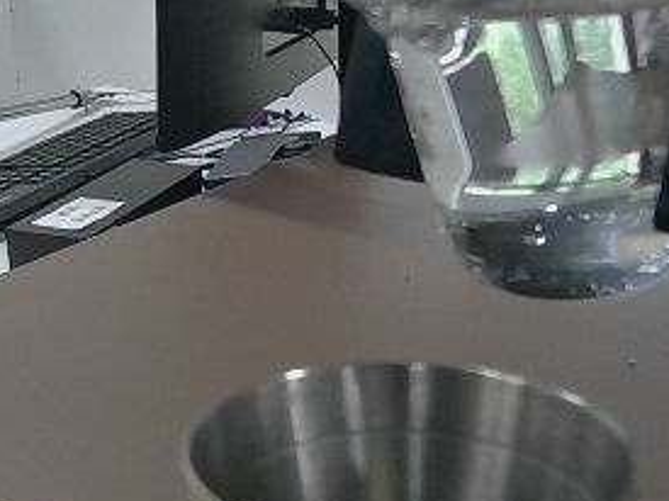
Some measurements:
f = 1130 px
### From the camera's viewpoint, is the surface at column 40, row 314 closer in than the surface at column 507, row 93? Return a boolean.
false

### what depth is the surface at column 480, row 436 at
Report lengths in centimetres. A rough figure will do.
approx. 20 cm

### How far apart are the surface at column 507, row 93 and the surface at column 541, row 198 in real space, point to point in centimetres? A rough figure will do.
approx. 2 cm

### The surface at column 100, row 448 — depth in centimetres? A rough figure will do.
approx. 56 cm

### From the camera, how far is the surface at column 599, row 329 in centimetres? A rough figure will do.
approx. 70 cm

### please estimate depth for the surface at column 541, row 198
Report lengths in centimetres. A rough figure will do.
approx. 17 cm

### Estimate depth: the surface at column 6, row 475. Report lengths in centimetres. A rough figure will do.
approx. 54 cm

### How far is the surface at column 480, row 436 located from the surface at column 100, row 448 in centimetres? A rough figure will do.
approx. 40 cm

